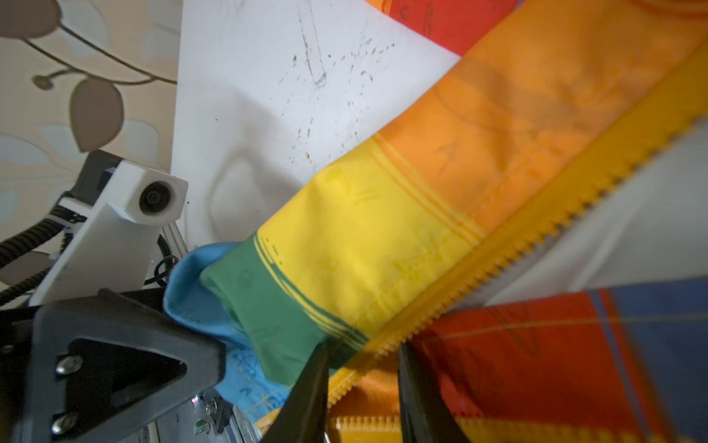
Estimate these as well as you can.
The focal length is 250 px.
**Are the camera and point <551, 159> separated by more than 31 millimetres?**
yes

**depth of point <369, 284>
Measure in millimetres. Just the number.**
91

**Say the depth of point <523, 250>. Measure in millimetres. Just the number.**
74

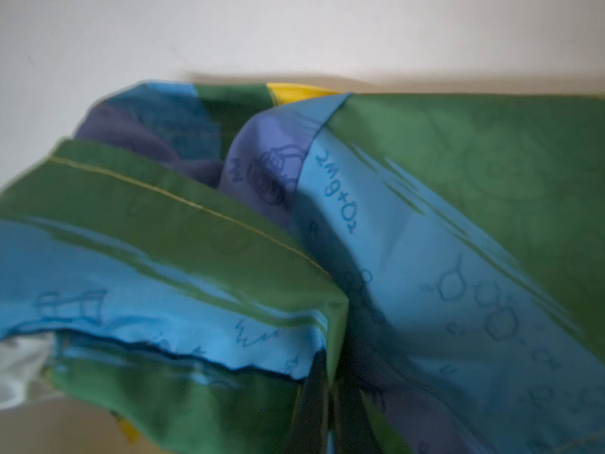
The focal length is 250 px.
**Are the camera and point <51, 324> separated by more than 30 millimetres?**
yes

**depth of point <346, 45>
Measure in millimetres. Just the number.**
131

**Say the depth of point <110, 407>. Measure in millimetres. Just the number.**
80

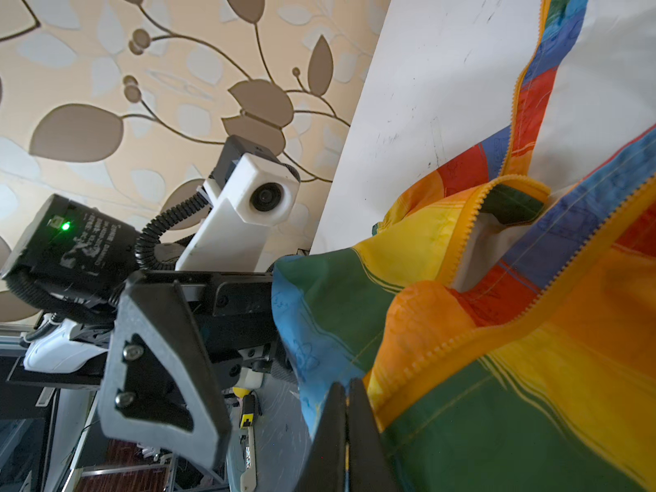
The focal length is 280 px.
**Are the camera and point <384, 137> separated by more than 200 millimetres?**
yes

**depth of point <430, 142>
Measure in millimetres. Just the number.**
347

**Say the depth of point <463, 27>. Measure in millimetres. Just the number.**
331

